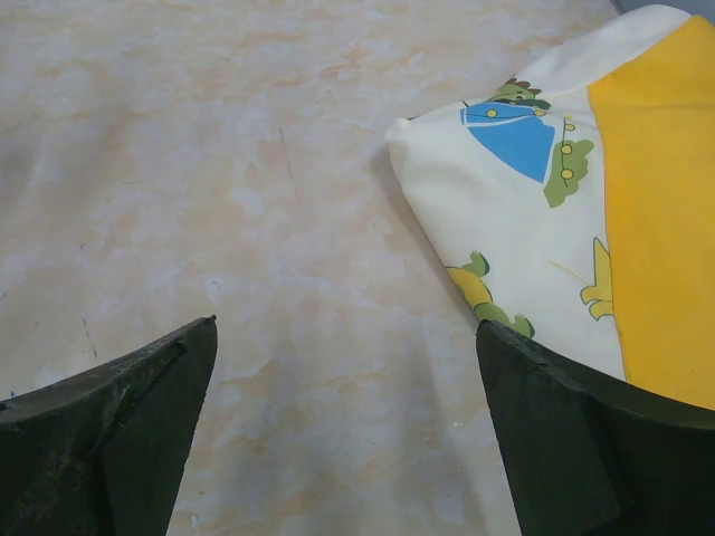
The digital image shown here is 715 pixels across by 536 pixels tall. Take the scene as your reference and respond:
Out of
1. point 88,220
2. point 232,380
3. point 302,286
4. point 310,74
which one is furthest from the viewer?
point 310,74

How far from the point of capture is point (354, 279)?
0.229m

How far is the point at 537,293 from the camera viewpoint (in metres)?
0.193

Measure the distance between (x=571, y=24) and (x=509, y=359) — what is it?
13.51 inches

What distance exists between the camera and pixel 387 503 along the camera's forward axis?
17.7 centimetres

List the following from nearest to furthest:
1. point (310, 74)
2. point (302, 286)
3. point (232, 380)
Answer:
point (232, 380) → point (302, 286) → point (310, 74)

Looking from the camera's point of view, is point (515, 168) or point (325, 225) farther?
point (325, 225)

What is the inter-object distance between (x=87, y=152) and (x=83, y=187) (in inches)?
1.15

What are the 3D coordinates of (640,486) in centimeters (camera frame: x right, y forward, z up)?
(4.5, 6.8, -3.4)

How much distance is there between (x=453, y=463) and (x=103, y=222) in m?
0.224

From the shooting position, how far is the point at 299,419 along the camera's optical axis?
0.193 meters

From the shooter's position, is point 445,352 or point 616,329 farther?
point 445,352

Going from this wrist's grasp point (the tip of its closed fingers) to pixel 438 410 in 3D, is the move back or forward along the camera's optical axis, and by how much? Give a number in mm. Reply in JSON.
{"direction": "forward", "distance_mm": 47}

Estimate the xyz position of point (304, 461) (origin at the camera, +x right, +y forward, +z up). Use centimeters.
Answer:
(-2.2, 18.5, -8.1)

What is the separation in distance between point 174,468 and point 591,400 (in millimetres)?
105

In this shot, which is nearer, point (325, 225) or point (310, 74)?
point (325, 225)

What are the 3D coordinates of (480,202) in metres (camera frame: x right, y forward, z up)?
(0.059, 0.209, 0.033)

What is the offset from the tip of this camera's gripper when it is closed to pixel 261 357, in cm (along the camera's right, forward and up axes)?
(-4.2, 5.9, -2.1)

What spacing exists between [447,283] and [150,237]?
16.4 centimetres

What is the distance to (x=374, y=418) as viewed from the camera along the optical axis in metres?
0.194

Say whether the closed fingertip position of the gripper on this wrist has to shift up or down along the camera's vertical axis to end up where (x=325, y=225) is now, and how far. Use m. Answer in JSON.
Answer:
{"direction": "up", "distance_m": 0.046}

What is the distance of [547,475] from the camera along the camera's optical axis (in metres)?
0.099

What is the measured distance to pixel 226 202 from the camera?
0.254 m

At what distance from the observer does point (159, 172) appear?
0.266 metres

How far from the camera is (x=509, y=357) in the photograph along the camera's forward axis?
0.122m

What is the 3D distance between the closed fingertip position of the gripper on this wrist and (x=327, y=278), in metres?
0.083

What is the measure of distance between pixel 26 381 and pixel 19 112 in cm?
19.8
